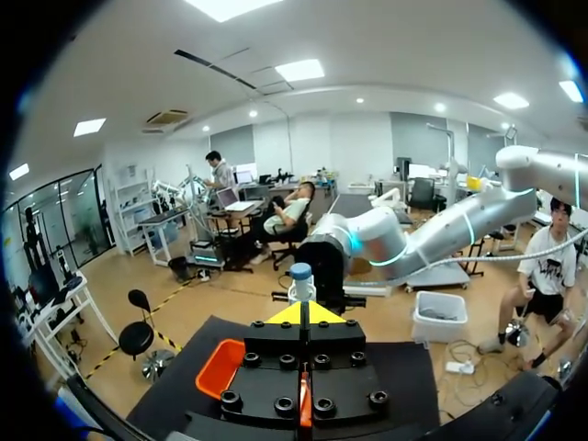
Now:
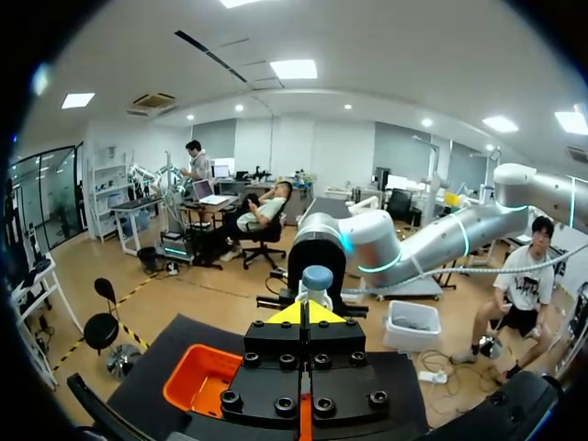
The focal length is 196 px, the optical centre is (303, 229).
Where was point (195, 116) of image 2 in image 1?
[210, 127]
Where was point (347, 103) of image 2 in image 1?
[358, 97]
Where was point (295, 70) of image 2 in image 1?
[301, 71]
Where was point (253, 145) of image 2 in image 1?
[272, 148]
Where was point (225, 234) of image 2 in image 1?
[254, 238]
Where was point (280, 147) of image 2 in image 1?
[299, 147]
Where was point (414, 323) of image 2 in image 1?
[442, 314]
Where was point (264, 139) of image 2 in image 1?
[282, 141]
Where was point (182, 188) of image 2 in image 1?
[207, 198]
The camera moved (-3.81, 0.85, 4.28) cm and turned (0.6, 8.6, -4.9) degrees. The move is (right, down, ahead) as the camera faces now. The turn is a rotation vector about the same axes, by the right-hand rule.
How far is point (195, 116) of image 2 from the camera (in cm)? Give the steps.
Match in image 1: (210, 127)
Lens distortion: too large to triangulate
Depth ≈ 375.0 cm
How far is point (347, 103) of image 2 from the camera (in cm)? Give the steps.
Match in image 1: (358, 97)
Lens distortion: too large to triangulate
Depth ≈ 322.3 cm
